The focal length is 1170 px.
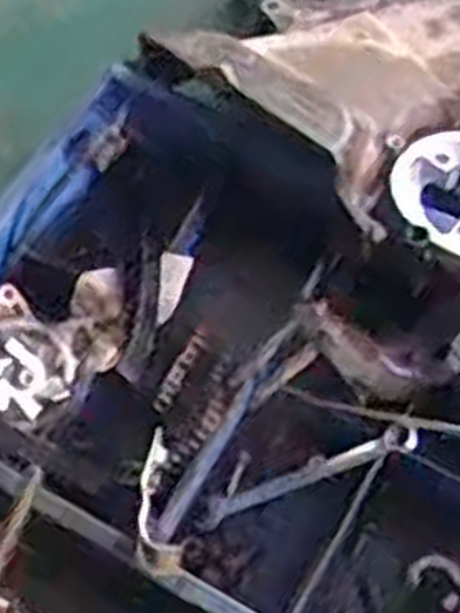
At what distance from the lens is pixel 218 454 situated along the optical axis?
791 mm

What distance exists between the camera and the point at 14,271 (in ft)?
2.779

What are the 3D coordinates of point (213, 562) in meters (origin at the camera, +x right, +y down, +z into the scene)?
(-0.011, 0.173, 0.797)

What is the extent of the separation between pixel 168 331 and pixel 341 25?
0.291 m

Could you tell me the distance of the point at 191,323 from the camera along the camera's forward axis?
812mm

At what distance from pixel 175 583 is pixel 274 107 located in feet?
1.047

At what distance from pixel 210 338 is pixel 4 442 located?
156mm

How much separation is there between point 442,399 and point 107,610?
261mm

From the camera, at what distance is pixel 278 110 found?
0.790 m

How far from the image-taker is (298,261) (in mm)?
805

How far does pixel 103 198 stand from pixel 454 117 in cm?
26.8

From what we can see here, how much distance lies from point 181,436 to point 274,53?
0.997ft

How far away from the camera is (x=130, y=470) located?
0.774m

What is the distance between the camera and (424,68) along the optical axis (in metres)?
0.903

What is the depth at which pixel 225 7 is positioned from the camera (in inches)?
39.05

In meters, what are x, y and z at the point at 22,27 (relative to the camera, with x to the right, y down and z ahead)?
(-0.183, -0.246, 1.023)

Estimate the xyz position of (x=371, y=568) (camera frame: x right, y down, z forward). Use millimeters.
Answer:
(95, 178, 800)

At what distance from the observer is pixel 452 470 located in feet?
2.577
